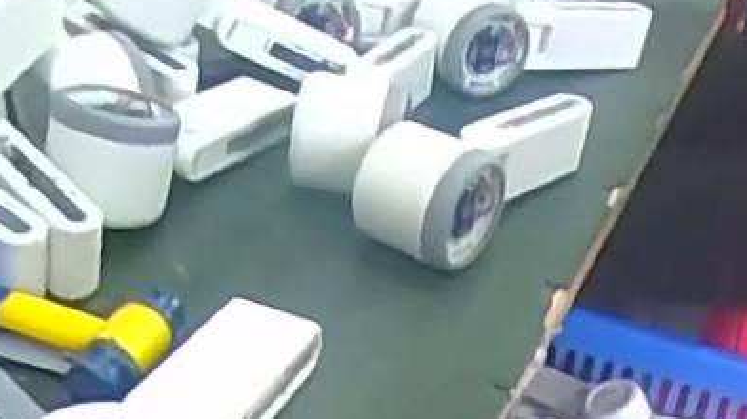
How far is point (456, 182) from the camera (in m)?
0.575
